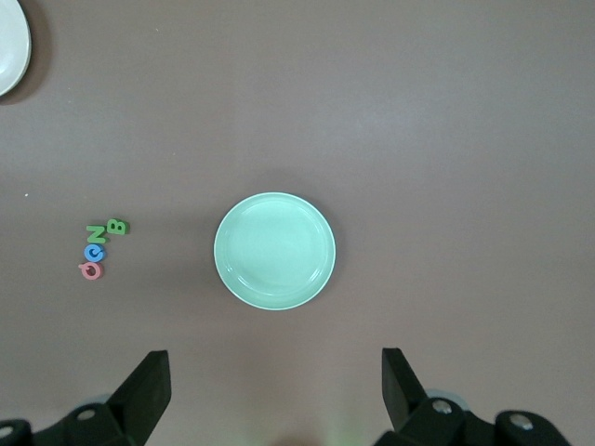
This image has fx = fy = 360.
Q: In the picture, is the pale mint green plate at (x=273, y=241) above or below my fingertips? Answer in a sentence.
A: The pale mint green plate at (x=273, y=241) appears above the fingertips in the picture.
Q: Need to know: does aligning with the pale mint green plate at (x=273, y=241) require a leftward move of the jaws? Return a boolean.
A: true
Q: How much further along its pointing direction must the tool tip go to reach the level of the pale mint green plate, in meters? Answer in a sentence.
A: Projected onto the approach axis, the distance from the fingertips to the pale mint green plate comes to 0.443 m.
